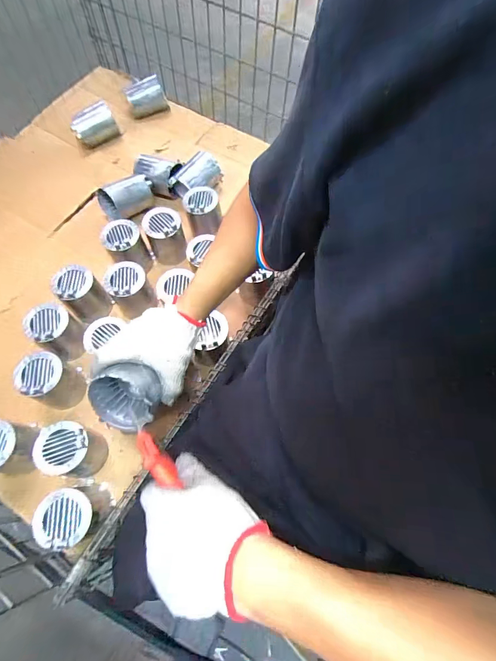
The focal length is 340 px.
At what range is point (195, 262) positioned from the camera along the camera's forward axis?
29.30 inches

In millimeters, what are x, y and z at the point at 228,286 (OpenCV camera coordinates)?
(-26, -60, 468)

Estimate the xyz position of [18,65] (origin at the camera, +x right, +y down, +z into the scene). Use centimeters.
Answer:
(-71.0, -81.9, 107.1)

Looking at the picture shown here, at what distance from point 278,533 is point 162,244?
706 millimetres

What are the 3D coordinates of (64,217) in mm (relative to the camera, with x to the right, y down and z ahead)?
(-499, -308, 938)

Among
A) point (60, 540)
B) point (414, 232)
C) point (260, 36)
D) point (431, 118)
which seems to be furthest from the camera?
point (260, 36)

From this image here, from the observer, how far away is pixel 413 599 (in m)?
0.25

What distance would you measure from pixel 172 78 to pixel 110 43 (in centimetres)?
24.1

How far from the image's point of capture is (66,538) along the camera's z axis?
0.52m

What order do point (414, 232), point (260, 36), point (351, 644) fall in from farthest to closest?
point (260, 36)
point (351, 644)
point (414, 232)

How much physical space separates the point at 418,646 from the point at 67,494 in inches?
20.53

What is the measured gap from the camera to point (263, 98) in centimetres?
98.1

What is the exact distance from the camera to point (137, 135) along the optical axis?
1057 millimetres

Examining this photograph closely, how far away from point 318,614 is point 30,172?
1.17m

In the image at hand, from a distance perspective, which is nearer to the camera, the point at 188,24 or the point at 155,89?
the point at 188,24

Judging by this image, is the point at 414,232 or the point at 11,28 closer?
the point at 414,232

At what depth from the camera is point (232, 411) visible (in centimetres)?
49.2

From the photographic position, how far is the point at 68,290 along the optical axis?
700 millimetres

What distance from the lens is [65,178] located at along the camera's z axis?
3.191 feet

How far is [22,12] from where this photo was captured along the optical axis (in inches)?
39.06

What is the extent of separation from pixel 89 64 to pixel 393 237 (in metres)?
1.44

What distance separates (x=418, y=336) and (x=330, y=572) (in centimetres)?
20.0
